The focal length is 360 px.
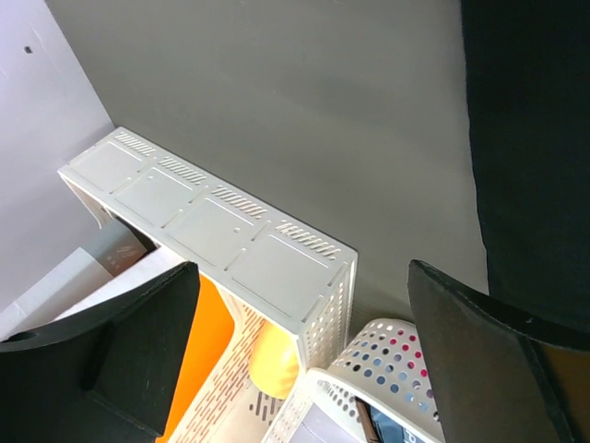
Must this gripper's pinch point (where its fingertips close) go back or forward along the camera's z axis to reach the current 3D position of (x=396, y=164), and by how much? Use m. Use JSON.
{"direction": "forward", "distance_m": 0.062}

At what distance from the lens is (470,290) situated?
107 millimetres

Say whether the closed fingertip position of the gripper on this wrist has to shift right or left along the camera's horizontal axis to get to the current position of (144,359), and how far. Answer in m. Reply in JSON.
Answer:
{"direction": "left", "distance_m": 0.044}

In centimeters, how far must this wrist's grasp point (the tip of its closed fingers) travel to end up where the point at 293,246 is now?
16.2

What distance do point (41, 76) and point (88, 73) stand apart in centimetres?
4.3

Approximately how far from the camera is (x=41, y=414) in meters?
0.06

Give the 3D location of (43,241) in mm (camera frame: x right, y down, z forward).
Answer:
(-317, 24, 441)

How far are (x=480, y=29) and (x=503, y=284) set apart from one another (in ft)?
0.47

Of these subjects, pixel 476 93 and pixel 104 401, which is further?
pixel 476 93

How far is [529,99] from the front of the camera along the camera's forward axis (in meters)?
0.14

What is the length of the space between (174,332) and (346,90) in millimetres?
148

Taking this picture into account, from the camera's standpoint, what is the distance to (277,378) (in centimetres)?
39.7

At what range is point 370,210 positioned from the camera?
10.11 inches

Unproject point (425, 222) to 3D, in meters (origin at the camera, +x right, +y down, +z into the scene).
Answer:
(0.081, 0.001, 0.230)

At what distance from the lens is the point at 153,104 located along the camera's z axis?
34.3 cm

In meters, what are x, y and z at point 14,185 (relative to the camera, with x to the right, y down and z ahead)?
(-0.307, -0.040, 0.383)

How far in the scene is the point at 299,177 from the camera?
281mm

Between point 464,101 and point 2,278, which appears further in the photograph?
point 2,278

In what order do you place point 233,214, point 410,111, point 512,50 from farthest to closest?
point 233,214 → point 410,111 → point 512,50

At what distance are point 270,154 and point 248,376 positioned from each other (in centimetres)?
31.4

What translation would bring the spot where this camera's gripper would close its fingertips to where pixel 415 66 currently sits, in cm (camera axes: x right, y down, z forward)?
(5.2, -8.9, 1.3)

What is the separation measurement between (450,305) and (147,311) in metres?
0.09

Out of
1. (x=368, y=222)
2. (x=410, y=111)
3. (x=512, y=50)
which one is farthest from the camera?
(x=368, y=222)

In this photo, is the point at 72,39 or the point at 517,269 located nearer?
the point at 517,269

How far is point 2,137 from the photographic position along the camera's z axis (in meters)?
0.35

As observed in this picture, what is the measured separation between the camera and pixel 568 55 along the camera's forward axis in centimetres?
12.4

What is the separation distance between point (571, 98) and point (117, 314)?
6.59 inches
